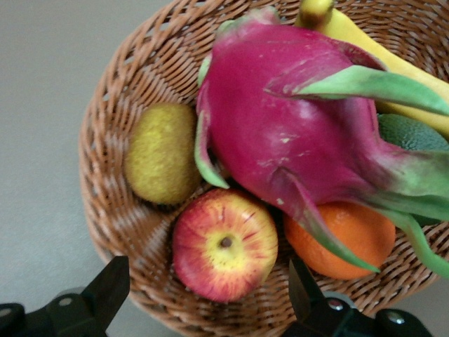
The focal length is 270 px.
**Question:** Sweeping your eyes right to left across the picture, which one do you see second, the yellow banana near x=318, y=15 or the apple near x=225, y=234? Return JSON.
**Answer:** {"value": "the apple"}

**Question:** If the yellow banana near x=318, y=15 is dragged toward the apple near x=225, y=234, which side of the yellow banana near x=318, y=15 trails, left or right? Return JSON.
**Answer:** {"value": "right"}

